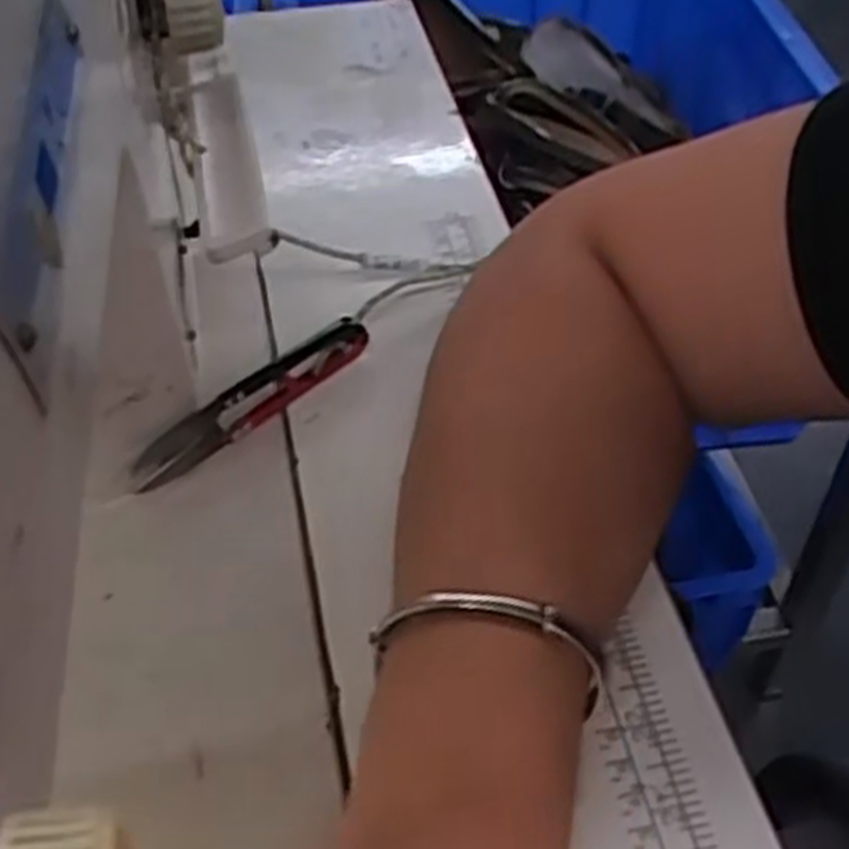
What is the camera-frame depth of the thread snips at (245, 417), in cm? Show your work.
Opposite edges: (131, 479), (366, 328)
True size across the line of sight ≈ 10.4 cm
Size in pixels = √((366 - 131)² + (479 - 328)²) = 279 px
Focal length ≈ 1100 px
Depth = focal length · true size / size in pixels = 1100 · 10.4 / 279 = 41.0 cm
